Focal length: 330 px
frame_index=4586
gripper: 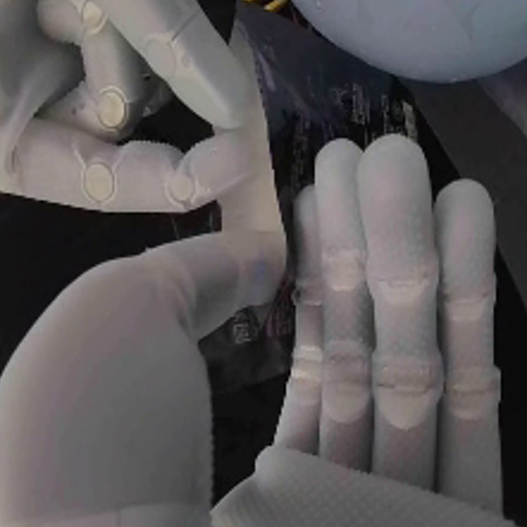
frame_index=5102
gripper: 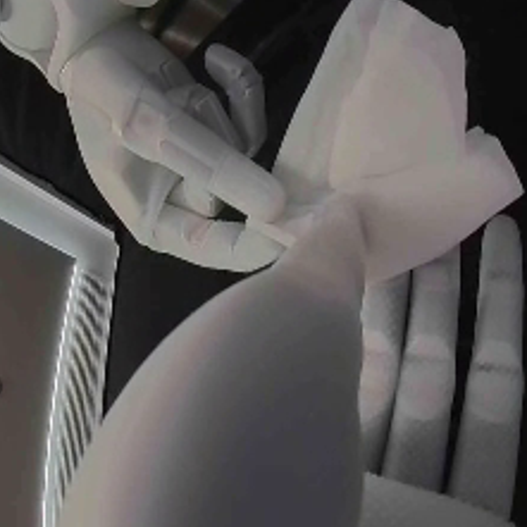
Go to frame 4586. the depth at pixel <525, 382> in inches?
9.4
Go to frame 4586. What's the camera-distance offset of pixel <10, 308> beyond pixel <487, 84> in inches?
23.0
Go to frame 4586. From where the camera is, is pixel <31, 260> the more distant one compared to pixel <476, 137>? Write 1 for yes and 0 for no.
1
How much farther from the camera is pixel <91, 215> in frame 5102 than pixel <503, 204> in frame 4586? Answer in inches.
48.1
